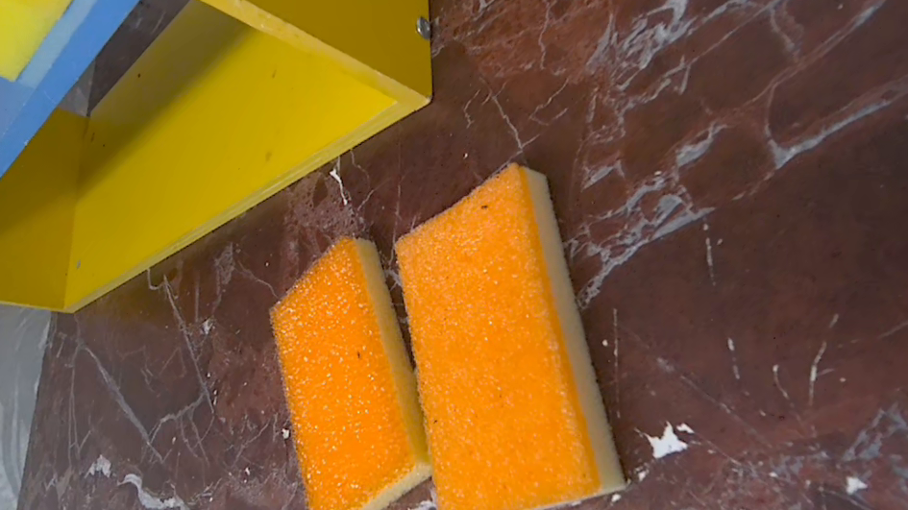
<question>Along whichever side is longest, how long is the shelved orange sponge located at (523, 449)? Tell me briefly.</question>
<answer>It's about 11.3 cm long.</answer>
<question>what depth is the shelved orange sponge located at (523, 449) at
Tell me briefly.</question>
<answer>That's 22.4 cm.</answer>
